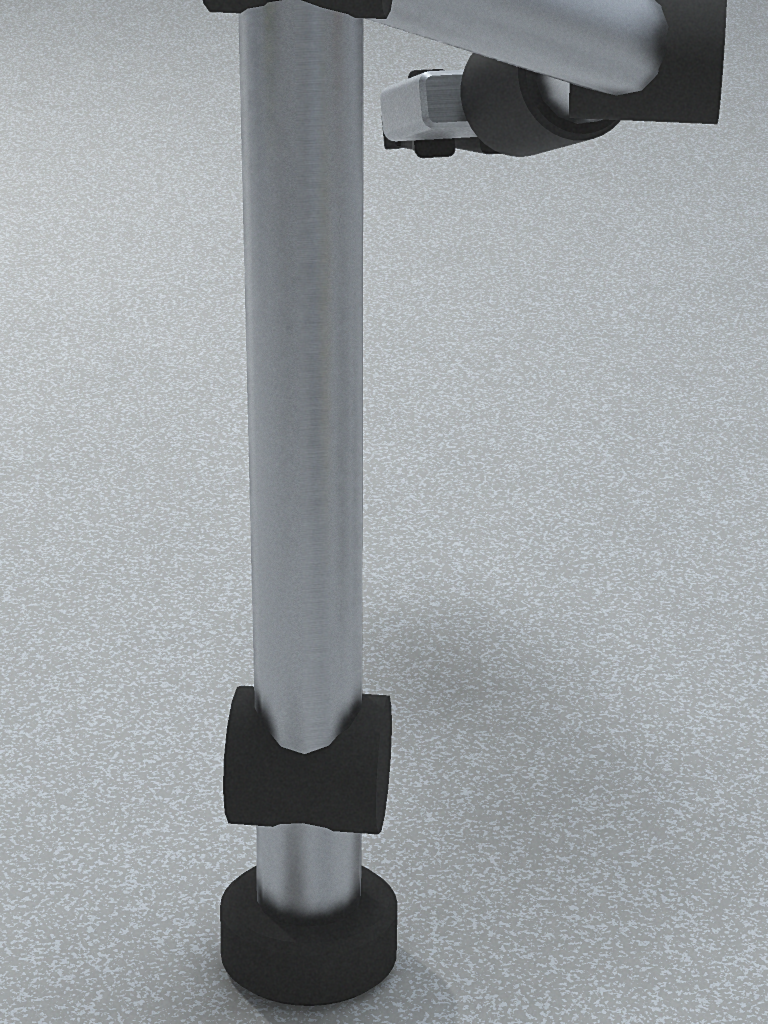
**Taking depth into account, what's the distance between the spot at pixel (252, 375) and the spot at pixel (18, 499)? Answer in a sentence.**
The segment joining the spot at pixel (252, 375) and the spot at pixel (18, 499) has a length of 0.68m.

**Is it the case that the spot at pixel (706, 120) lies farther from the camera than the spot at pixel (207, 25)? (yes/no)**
No

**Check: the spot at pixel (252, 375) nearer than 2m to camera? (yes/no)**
Yes

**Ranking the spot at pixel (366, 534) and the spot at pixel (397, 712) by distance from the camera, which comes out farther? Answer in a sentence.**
Ranking the spot at pixel (366, 534) and the spot at pixel (397, 712) by depth, the farther comes out as the spot at pixel (366, 534).

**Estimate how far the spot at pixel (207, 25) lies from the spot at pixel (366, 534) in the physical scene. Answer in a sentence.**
In the real scene, the spot at pixel (366, 534) and the spot at pixel (207, 25) are separated by 1.58m, point to point.

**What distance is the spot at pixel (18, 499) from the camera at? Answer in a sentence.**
In camera coordinates, the spot at pixel (18, 499) has a depth of 1.67m.

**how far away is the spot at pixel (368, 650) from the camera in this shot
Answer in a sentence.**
The camera sees the spot at pixel (368, 650) at a depth of 1.46m.

